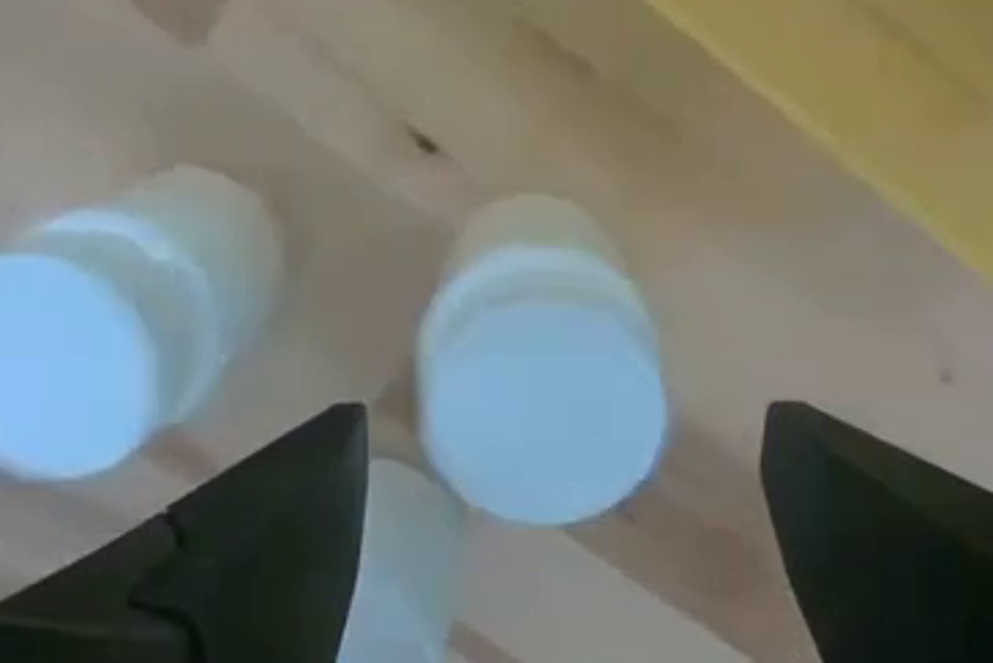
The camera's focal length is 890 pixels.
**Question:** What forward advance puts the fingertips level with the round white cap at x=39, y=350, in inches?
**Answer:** 0.8

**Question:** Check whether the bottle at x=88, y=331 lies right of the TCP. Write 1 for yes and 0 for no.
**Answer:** 0

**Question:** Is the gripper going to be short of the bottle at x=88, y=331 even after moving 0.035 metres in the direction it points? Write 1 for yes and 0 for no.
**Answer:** 0

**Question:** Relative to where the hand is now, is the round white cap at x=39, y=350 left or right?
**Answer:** left

